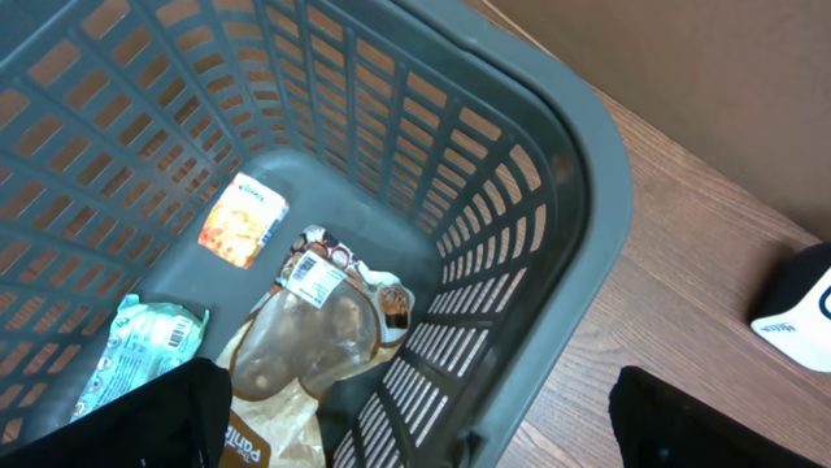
How far forward must the end effector still travel before its fingertips draw level with the grey basket at pixel (x=571, y=170)? Give it in cm. Round it. Say it as you would aloud.
Eleven centimetres.
How far to the left or right of where the gripper is pointing is the grey basket at pixel (x=571, y=170)? Give it in cm. Round it. Say it as you would aloud.
Right by seven centimetres.
Say whether I should move up or down, in my camera's view, to point at the grey basket at pixel (x=571, y=170).
Up.
